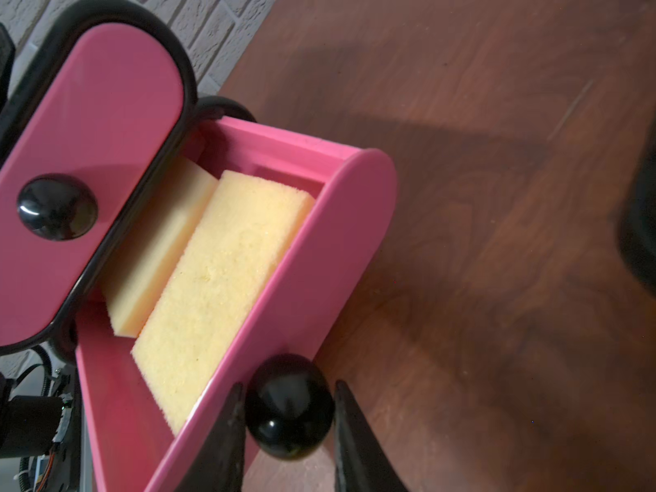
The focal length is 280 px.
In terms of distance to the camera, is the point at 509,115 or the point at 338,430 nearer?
the point at 338,430

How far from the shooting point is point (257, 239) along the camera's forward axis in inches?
4.71

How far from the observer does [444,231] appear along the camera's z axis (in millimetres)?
172

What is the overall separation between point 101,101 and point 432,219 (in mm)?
187

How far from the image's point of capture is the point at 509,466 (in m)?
0.12

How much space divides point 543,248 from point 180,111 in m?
0.19

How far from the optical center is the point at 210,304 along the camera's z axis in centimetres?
12.4

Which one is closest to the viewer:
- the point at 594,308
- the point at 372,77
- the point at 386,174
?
the point at 386,174

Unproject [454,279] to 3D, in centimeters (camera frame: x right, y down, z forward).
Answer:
(6.6, 1.7, 16.0)

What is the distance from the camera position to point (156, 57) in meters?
0.12

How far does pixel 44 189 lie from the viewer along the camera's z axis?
4.29 inches

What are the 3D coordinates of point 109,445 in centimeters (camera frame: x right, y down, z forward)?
(-9.9, 8.4, 11.3)

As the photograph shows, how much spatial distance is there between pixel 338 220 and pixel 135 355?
5.33 inches

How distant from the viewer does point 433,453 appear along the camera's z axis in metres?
0.14

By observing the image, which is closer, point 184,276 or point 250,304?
point 250,304

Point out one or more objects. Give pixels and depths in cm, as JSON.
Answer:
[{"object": "drawer knob", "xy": [288, 417], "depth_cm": 8.1}]

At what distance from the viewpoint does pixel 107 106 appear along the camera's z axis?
11.8cm

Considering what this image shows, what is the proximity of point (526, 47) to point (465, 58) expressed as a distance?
0.04 meters
